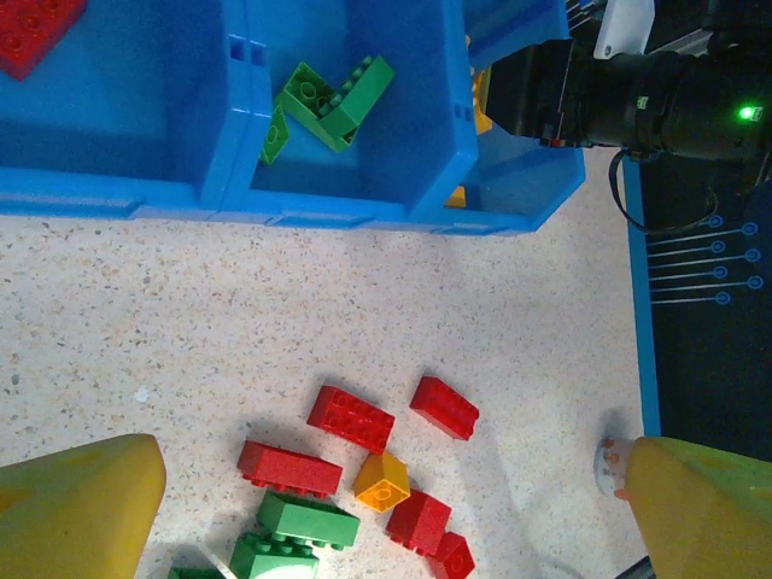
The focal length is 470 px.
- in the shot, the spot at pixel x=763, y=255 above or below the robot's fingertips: Above.
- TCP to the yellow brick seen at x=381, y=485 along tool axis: 0.186 m.
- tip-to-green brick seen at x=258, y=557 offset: 0.082 m left; 0.206 m down; 0.112 m forward.
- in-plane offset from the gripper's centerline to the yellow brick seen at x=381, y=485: 0.008 m left; 0.227 m down.
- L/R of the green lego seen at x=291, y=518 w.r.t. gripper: Left.
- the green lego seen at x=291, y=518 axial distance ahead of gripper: 0.134 m.
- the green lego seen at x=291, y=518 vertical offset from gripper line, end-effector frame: 0.198 m down.
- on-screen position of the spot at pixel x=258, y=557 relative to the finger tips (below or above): Below.
